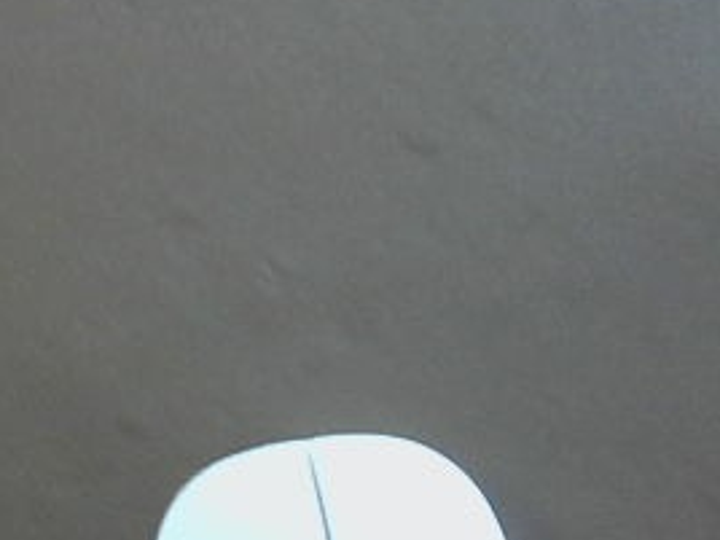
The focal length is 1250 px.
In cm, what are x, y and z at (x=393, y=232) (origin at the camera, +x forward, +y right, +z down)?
(21.2, 0.5, -0.6)

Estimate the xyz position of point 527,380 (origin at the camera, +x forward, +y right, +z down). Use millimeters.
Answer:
(215, 27, 18)

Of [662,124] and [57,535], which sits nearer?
[57,535]

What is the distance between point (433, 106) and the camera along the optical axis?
216 millimetres

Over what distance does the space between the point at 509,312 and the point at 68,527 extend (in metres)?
0.081

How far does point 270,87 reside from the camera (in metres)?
0.210

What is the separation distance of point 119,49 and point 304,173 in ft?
0.122

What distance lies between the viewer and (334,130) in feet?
0.694

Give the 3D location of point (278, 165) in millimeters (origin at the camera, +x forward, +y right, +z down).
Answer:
(209, -14, -18)

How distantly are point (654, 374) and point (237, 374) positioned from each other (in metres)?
0.070

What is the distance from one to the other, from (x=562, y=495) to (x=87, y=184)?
94mm

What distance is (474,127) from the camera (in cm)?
21.7

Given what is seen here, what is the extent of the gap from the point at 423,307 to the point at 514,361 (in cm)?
1.8

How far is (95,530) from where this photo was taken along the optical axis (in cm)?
19.8

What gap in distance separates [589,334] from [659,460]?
2.4 centimetres

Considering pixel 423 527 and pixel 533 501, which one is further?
pixel 533 501

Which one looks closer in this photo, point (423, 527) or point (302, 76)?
point (423, 527)

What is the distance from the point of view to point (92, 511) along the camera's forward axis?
199 millimetres

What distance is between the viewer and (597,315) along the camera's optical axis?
219 millimetres

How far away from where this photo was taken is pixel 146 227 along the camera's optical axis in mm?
204

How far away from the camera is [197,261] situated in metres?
0.205
